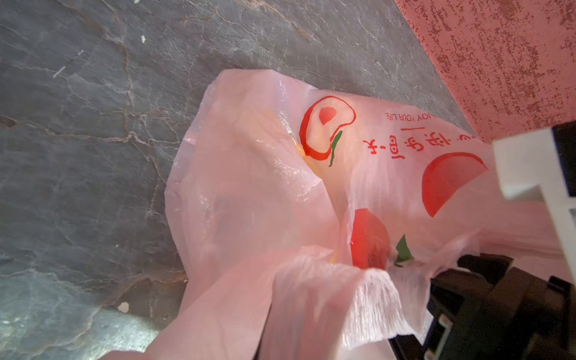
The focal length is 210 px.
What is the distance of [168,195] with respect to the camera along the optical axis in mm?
158

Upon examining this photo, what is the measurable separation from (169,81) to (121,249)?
122 mm

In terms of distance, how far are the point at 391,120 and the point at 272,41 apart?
150 millimetres

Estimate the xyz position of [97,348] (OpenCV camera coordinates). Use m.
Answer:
(-0.119, 0.098, 0.129)

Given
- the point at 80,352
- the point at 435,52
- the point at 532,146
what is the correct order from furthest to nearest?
the point at 435,52, the point at 80,352, the point at 532,146

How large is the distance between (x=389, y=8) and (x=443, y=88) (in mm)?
226

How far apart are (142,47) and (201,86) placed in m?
0.05

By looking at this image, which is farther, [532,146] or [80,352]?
[80,352]

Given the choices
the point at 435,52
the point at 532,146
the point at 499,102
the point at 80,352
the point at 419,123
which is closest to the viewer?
the point at 532,146

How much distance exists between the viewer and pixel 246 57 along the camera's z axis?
208mm

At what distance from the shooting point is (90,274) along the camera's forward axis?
131mm

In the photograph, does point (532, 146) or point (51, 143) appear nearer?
point (532, 146)

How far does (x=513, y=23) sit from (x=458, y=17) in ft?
0.30

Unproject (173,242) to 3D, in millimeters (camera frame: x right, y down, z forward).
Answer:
(-87, 44, 157)

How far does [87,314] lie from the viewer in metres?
0.13

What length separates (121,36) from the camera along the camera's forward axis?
0.497ft

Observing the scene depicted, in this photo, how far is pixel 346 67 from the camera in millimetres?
295

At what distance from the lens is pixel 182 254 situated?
156 mm

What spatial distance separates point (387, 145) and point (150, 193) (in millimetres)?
199

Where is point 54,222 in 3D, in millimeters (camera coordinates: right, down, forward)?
(-141, 24, 124)

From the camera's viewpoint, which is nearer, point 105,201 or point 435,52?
point 105,201

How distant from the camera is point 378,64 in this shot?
1.129 feet

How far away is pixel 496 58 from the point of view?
0.44 meters
